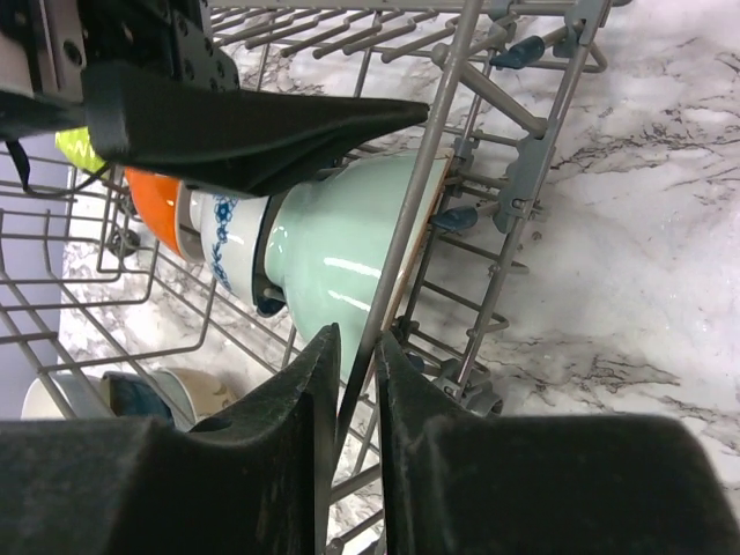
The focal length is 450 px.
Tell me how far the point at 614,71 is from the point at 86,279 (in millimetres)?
695

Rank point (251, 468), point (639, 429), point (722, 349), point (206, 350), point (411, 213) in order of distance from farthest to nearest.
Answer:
point (206, 350) → point (722, 349) → point (411, 213) → point (251, 468) → point (639, 429)

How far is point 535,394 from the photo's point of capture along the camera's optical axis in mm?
260

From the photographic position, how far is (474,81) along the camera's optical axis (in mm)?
129

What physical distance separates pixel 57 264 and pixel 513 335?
0.763 m

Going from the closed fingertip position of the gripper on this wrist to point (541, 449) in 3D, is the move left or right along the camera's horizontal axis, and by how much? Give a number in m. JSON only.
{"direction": "right", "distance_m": 0.018}

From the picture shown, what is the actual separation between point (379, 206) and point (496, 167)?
0.137 metres

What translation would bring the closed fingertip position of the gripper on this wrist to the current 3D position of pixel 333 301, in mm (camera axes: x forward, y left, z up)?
(25, 10, 12)

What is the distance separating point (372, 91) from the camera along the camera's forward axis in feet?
1.096

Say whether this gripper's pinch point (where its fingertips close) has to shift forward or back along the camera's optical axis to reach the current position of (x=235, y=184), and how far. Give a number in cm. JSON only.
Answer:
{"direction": "forward", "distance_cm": 2.1}

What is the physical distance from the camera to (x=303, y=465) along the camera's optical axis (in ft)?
0.321

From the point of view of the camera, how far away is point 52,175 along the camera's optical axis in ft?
2.331

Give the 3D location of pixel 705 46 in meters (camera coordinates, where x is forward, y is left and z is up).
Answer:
(0.212, -0.158, 0.111)

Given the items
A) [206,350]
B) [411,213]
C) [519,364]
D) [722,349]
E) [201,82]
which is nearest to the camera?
[411,213]

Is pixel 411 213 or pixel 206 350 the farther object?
pixel 206 350

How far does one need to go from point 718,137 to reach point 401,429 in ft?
0.746

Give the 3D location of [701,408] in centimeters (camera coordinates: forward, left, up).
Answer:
(21.2, -15.5, -6.1)

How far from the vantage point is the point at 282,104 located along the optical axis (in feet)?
0.475

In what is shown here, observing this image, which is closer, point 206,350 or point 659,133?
point 659,133

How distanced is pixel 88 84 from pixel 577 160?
0.229m

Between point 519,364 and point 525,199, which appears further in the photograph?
point 519,364

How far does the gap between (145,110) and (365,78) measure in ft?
0.848

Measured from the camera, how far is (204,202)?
0.237 m

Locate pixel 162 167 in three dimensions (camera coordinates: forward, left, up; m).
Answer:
(0.127, 0.059, 0.032)

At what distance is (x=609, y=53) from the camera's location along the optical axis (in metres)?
0.237

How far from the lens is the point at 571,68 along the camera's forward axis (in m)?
0.168

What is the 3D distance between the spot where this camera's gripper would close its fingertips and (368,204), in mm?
52
